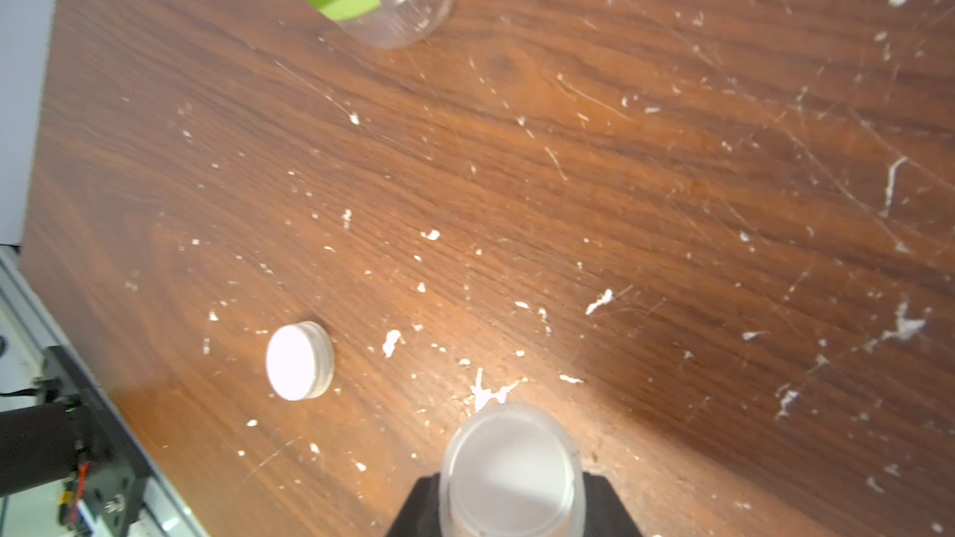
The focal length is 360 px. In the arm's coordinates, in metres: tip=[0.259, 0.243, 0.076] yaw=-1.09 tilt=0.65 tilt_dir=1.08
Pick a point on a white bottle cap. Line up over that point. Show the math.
White bottle cap: pixel (512, 494)
Spot straight below the gripper: (497, 498)
Gap right in the image ≈ 0.007 m
Gap up in the image ≈ 0.004 m
Image right, in the arm's axes = (cos(yaw), sin(yaw)) = (cos(-1.09), sin(-1.09)) = (0.462, -0.887)
Image up, in the arm's axes = (-sin(yaw), cos(yaw)) = (0.887, 0.462)
Move = gap right * image right + gap up * image up = 0.007 * (0.462, -0.887) + 0.004 * (0.887, 0.462) = (0.007, -0.004) m
Goal = tip + move = (0.259, 0.243) + (0.007, -0.004) = (0.266, 0.239) m
Distance to move = sqrt(0.007^2 + (-0.004)^2) = 0.008 m
Lined up before the move (within 0.02 m)? 0.008 < 0.02, so yes
